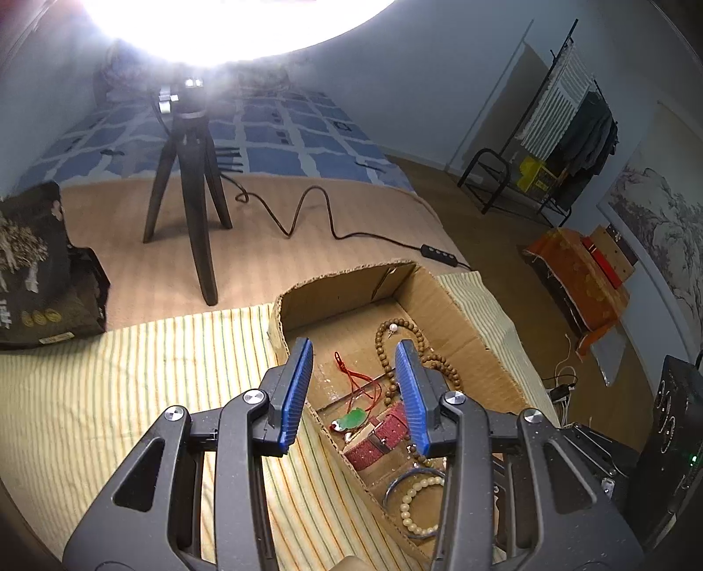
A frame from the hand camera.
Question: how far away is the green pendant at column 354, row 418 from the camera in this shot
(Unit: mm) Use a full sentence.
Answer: The range from the camera to the green pendant at column 354, row 418 is 205mm.

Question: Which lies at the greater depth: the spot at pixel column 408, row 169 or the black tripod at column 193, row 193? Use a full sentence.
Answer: In terms of distance to the camera, between the spot at pixel column 408, row 169 and the black tripod at column 193, row 193 the larger belongs to the spot at pixel column 408, row 169.

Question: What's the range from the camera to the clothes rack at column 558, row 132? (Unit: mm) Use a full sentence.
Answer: The range from the camera to the clothes rack at column 558, row 132 is 1316mm.

